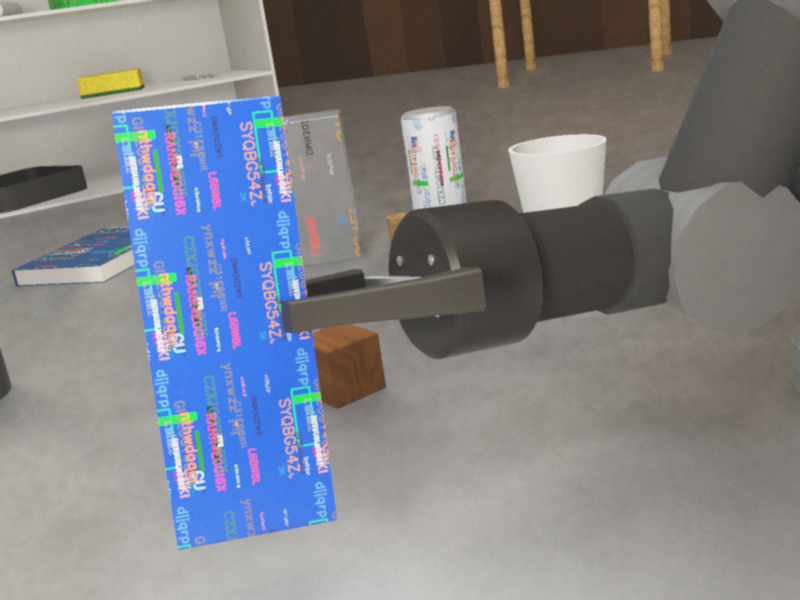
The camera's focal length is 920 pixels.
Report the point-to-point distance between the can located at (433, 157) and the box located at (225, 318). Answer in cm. 73.4 cm.
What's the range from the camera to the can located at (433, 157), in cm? 108.5 cm.
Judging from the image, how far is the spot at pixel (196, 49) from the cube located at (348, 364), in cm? 141.2 cm.
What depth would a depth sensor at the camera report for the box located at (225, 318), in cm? 38.1 cm.
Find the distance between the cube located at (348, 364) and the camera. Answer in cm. 61.7 cm.
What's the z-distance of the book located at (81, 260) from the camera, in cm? 105.8 cm.
